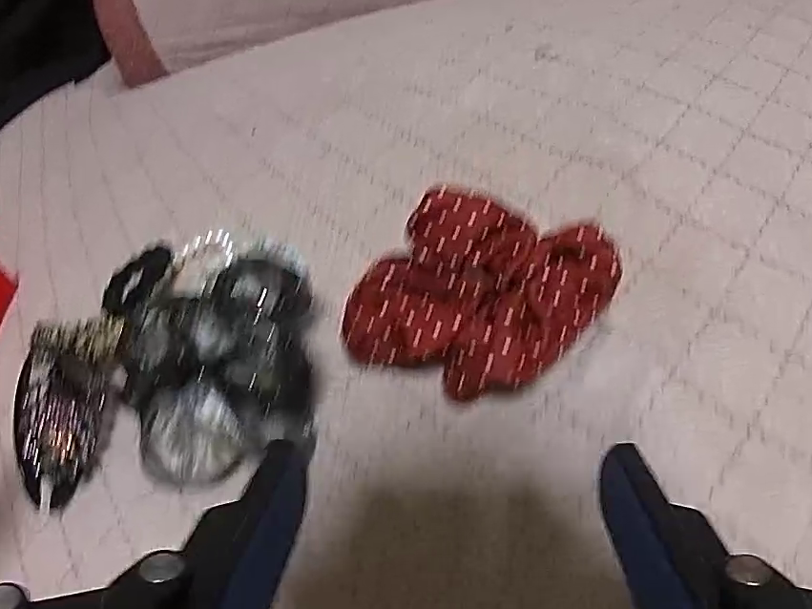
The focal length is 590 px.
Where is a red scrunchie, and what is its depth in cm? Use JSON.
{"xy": [486, 297], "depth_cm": 20.7}
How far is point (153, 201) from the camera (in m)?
0.37
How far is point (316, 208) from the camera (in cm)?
31.0
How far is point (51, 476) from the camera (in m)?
0.21
